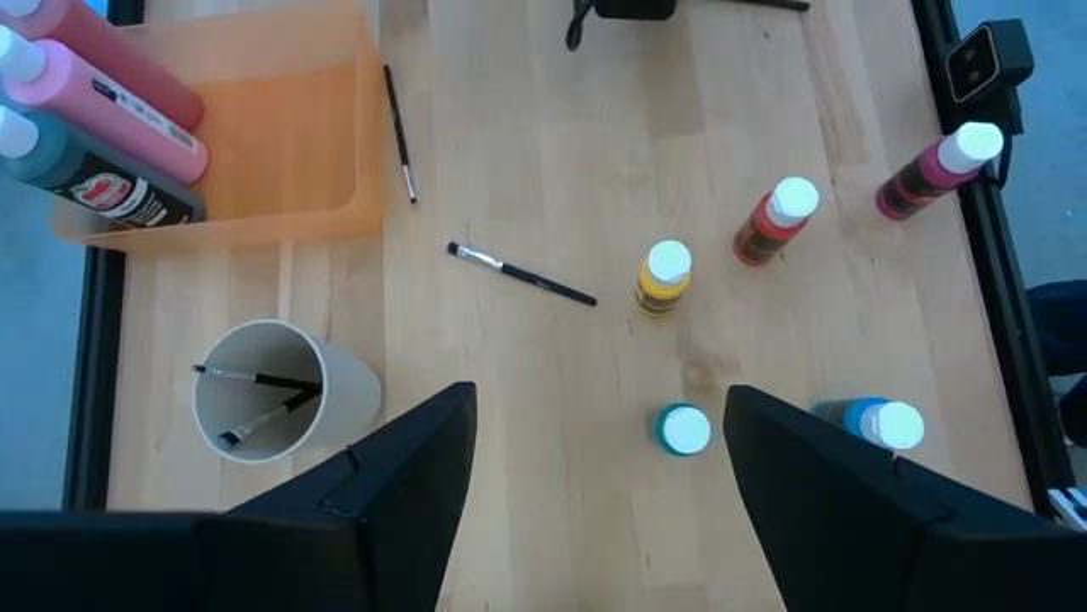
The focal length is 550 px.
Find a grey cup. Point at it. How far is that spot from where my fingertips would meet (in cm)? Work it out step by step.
Where the fingertips would meet: at (599, 407), depth ≈ 11.0 cm
Grey cup: at (281, 400), depth ≈ 37.7 cm
Ahead = object depth - fingertip depth = 37.7 - 11.0 = 26.7 cm
Right of the fingertips ≈ -19.4 cm
Down from the fingertips ≈ 4.2 cm
Total distance = √(ahead² + right² + down²) = √(26.7² + (-19.4)² + 4.2²) = 33.3 cm
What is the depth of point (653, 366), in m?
0.43
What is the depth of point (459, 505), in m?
0.09
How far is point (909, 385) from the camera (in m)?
0.41
